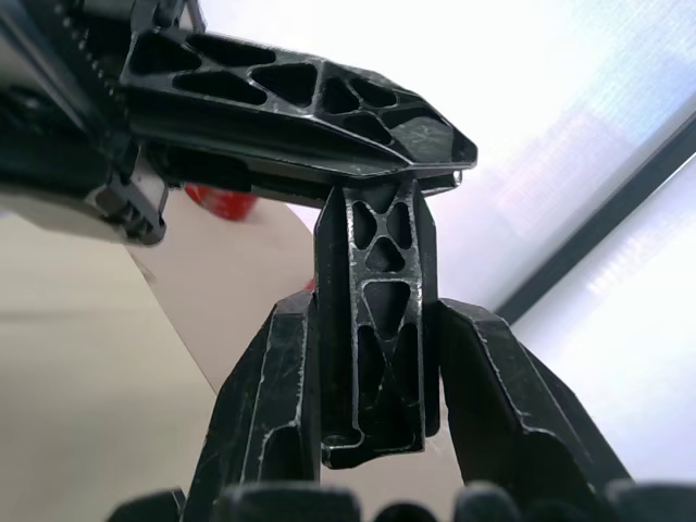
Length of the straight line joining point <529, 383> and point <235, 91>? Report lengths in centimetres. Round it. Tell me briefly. ~7 cm
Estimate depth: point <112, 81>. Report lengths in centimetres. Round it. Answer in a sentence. The camera is 8 cm from point <112, 81>.
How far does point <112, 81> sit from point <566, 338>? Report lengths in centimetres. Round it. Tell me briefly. 79 cm or so.
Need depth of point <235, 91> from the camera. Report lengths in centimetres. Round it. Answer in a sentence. It's about 8 cm away.
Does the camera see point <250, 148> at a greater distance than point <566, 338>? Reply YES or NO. NO
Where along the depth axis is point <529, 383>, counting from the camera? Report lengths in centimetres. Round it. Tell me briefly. Estimated at 7 cm.
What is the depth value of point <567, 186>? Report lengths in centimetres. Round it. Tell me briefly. Depth: 75 cm.
